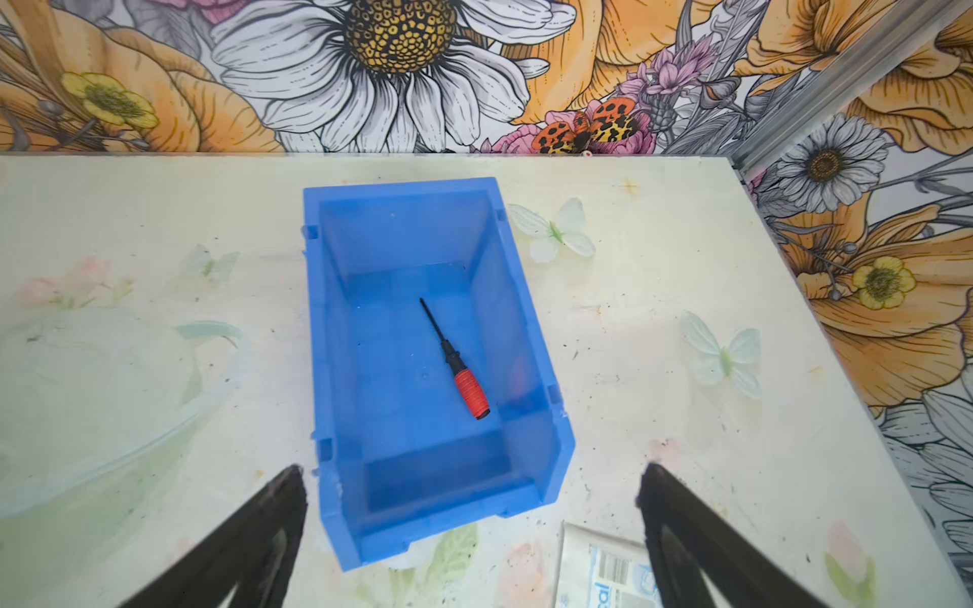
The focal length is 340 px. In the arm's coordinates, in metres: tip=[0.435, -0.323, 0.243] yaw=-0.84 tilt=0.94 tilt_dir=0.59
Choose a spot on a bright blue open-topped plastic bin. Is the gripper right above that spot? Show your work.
Bright blue open-topped plastic bin: pixel (379, 400)
Where the gripper would land: (425, 483)
Error right in the image ≈ -0.045 m
Error up in the image ≈ 0.063 m
Image right, in the arm's axes = (cos(yaw), sin(yaw)) = (cos(-0.84), sin(-0.84)) = (0.667, -0.745)
Image up, in the arm's axes = (-sin(yaw), cos(yaw)) = (0.745, 0.667)
Move = error right × image right + error up × image up = -0.045 × (0.667, -0.745) + 0.063 × (0.745, 0.667) = (0.017, 0.076) m
Goal = tip + move = (0.435, -0.323) + (0.017, 0.076) = (0.452, -0.247) m
Distance to move = √(0.017² + 0.076²) = 0.078 m
Lined up (within 0.02 m)? 0.078 ≥ 0.02, so no
